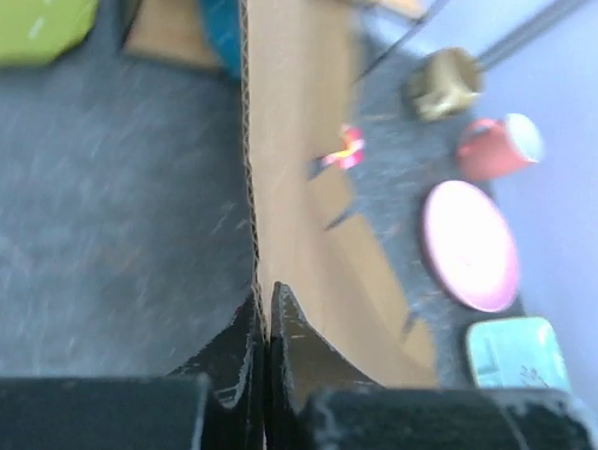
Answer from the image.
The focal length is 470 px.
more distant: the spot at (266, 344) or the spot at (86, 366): The spot at (86, 366)
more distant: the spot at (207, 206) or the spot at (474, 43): The spot at (474, 43)
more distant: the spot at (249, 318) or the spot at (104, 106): The spot at (104, 106)
